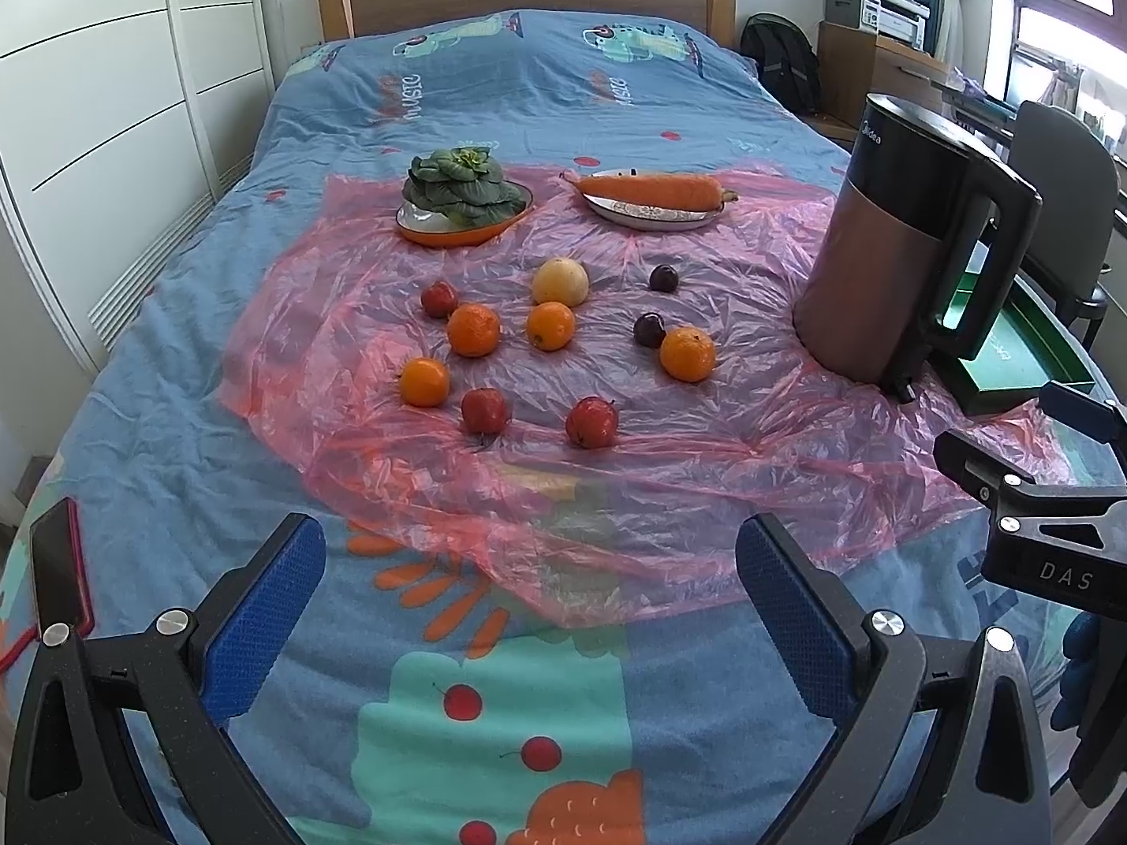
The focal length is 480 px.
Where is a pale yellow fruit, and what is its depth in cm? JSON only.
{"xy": [561, 281], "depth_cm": 43.3}
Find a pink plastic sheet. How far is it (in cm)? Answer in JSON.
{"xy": [682, 500], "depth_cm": 28.7}
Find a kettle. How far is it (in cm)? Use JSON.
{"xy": [911, 247], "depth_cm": 27.0}
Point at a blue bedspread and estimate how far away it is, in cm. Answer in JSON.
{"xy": [208, 476], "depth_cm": 31.8}
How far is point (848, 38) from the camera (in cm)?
123.4
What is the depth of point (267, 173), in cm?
82.6
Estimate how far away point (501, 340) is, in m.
0.413
